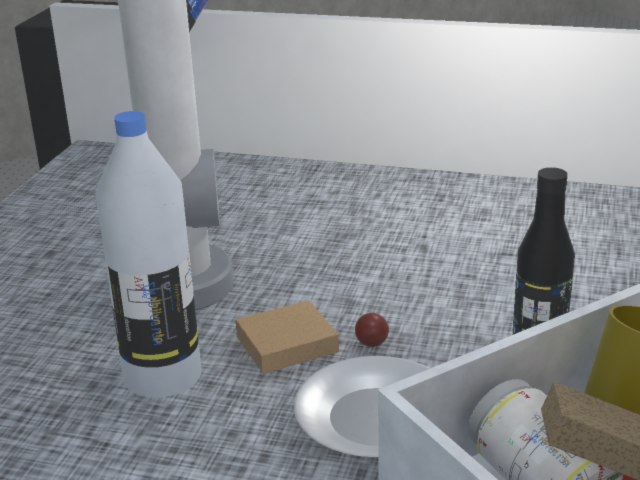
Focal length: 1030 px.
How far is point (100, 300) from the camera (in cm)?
131.5
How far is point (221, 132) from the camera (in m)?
1.706
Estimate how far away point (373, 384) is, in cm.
112.8
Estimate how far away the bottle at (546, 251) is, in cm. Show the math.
Actual size ≈ 5.8 cm
Edges: (518, 249), (574, 253)
Size in the image = √((574 − 518)² + (253 − 249)²) = 56 px
Depth = focal length × actual size ÷ size in the image = 1030 × 5.8 ÷ 56 = 106.7 cm
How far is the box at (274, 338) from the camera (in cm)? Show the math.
Actual size ≈ 9.9 cm
Edges: (245, 347), (328, 324)
Size in the image = √((328 − 245)² + (347 − 324)²) = 86 px
Depth = focal length × actual size ÷ size in the image = 1030 × 9.9 ÷ 86 = 118.6 cm
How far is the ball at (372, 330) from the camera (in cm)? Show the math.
Actual size ≈ 3.8 cm
Edges: (372, 313), (372, 346)
Size in the image = 346 − 313 = 33 px
Depth = focal length × actual size ÷ size in the image = 1030 × 3.8 ÷ 33 = 118.6 cm
